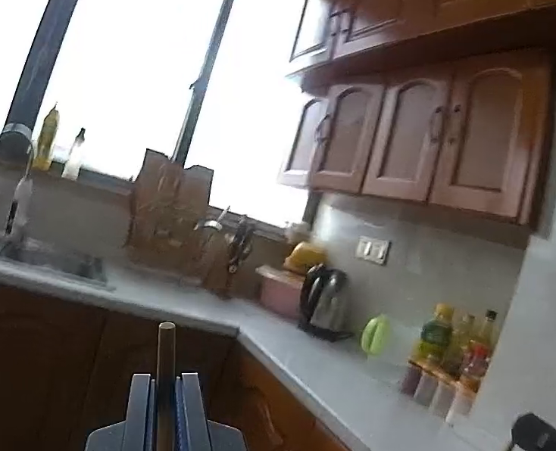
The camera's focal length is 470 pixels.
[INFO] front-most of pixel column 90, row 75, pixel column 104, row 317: pixel column 104, row 317
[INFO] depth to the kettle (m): 1.4
